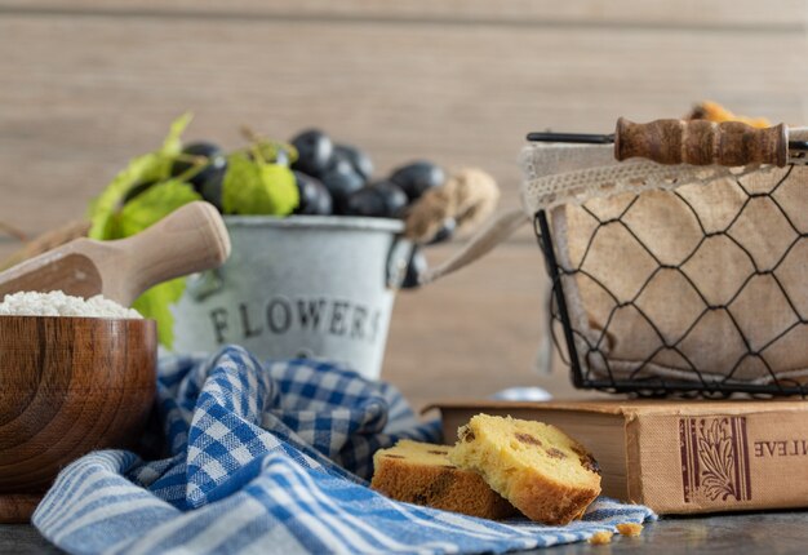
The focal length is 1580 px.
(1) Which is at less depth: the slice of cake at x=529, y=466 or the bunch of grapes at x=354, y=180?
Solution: slice of cake
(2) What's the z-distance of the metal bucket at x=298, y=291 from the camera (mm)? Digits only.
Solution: 934
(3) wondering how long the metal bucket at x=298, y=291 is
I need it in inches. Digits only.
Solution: 5.4
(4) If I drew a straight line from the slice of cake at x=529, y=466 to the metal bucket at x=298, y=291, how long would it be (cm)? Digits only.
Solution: 29.9
